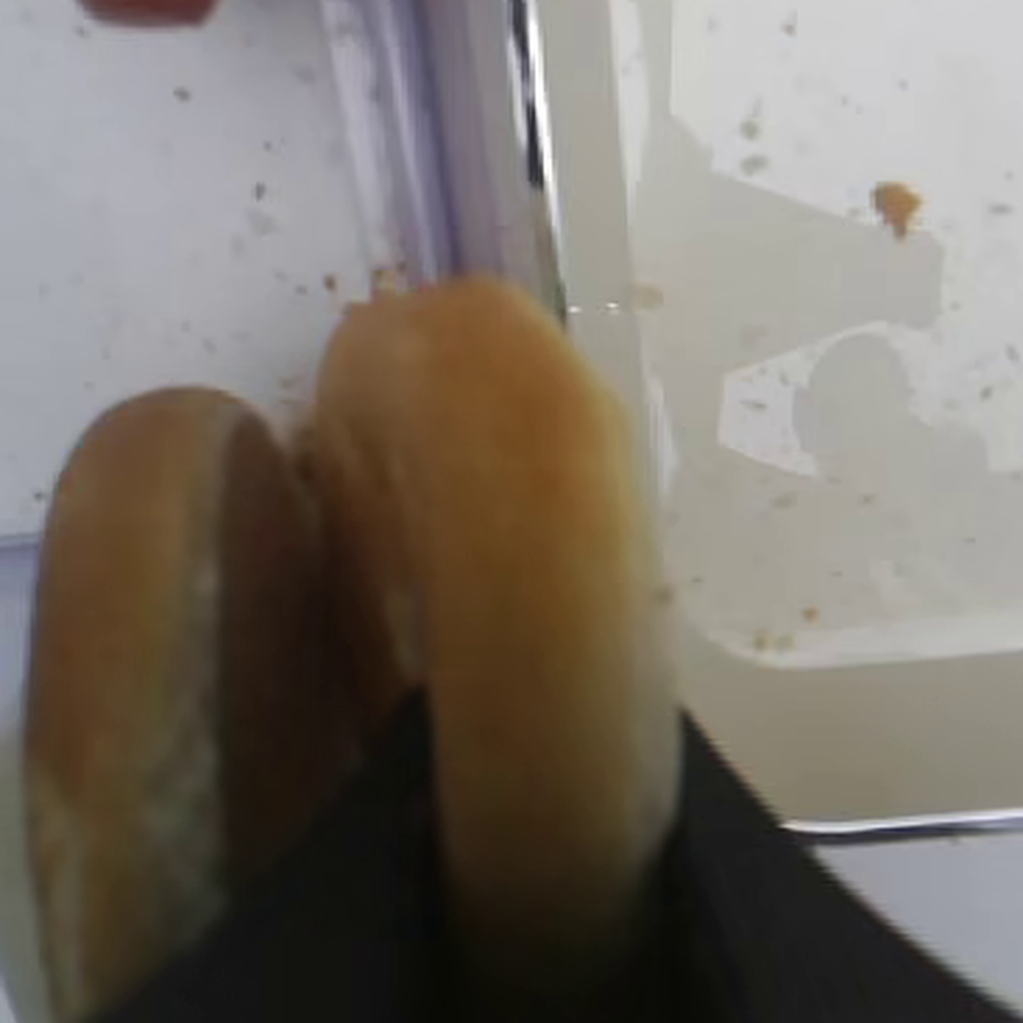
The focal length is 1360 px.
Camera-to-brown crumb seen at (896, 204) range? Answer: 0.163 m
